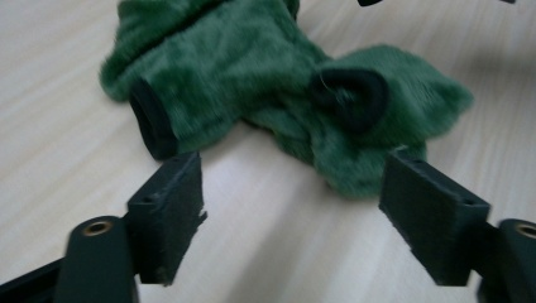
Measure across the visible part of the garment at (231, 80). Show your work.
True size ~ 22.4 cm
Endpoints: (109, 57), (453, 123)
Apparent size = sqrt((453 - 109)**2 + (123 - 57)**2) = 350 px
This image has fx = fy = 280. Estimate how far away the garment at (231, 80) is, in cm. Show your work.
Depth = focal length * true size / apparent size = 280 * 22.4 / 350 = 17.9 cm
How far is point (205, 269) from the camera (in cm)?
14.6
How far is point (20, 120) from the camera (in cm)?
19.0
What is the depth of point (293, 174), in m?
0.18
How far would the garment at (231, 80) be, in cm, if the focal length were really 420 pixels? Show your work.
Depth = focal length * true size / apparent size = 420 * 22.4 / 350 = 26.9 cm
